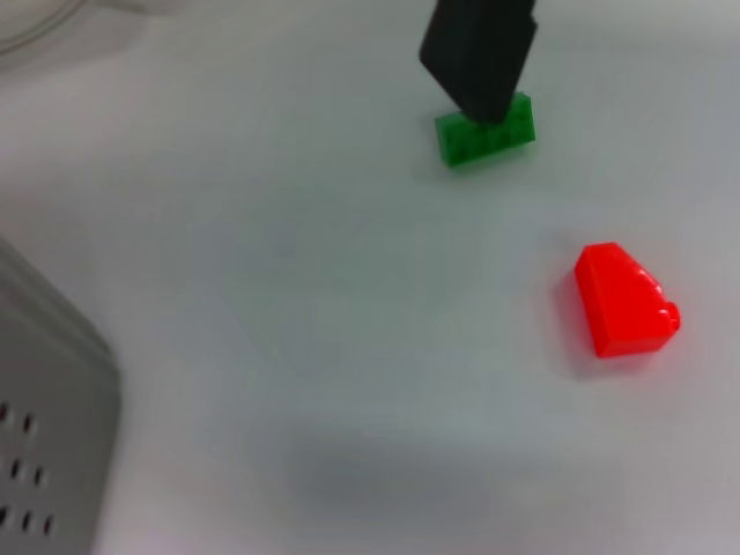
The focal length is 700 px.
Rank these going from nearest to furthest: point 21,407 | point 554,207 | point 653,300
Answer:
point 21,407
point 653,300
point 554,207

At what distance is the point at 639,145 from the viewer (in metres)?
0.244

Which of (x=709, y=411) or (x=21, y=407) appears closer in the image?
(x=21, y=407)

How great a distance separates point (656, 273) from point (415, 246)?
0.076m

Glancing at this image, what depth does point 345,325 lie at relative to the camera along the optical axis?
0.743 feet

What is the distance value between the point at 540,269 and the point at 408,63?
0.314 feet

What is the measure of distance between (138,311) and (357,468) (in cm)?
9.0

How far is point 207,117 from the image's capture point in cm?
26.3

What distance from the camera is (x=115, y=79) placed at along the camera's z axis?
274 millimetres

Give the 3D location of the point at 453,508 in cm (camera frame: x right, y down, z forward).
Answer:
(2.6, 6.5, 20.2)

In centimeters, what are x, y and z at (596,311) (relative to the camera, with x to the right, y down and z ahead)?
(6.9, 0.9, 21.1)

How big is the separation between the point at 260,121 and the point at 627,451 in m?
0.167

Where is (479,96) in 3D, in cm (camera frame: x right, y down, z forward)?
(1.8, -2.9, 11.0)

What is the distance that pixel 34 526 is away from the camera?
0.165 metres

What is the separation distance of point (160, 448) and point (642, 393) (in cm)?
14.6

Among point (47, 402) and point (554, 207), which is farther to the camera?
point (554, 207)

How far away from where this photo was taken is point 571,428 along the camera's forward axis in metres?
0.208

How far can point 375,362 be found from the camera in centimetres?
22.1

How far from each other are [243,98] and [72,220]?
0.076m

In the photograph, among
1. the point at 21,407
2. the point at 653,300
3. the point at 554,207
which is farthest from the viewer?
the point at 554,207

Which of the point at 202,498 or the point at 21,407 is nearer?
the point at 21,407

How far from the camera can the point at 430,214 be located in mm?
240

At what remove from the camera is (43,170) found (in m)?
0.260
